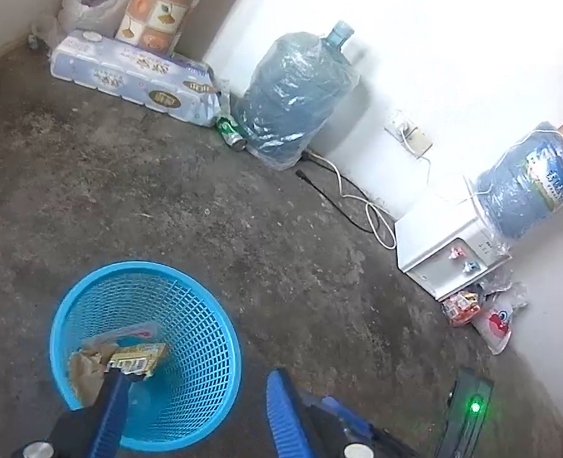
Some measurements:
Along the camera's viewing axis, the crumpled beige paper @ x=81, y=371 is 52 cm out.
Seen from the camera, the spot at pixel x=360, y=269 lies at a depth of 122 cm.
The toilet-paper pack @ x=135, y=74 is at a depth of 97 cm.
The camera is separated from the yellow snack wrapper @ x=138, y=358 by 58 cm.
Seen from the camera, the crushed can @ x=234, y=134 lies at a depth of 114 cm.
The estimated depth of the white dispenser @ x=448, y=248 from the camera is 127 cm.
Weighing the spot at pixel x=404, y=152 against the spot at pixel x=262, y=187 for camera distance, the nearer is the spot at pixel x=262, y=187.
The estimated depth of the spot at pixel x=147, y=233 from the camera is 81 cm.
